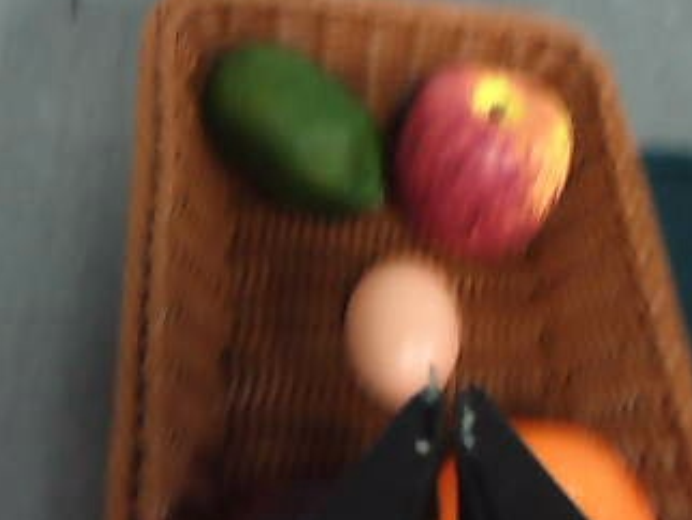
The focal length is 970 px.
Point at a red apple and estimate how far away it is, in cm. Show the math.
Location: (484, 149)
Edges: (452, 249), (511, 72)
Size in the image = √((511 - 452)² + (249 - 72)²) = 187 px
Physical size ≈ 7.7 cm
Distance from the camera = focal length · physical size / size in the image = 970 · 7.7 / 187 = 39.9 cm
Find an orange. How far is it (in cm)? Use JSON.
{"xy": [581, 460], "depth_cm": 31.7}
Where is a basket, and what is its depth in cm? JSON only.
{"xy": [241, 400], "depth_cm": 35.7}
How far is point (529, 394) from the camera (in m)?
0.393
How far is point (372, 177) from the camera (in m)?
0.384
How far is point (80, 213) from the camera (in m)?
0.392
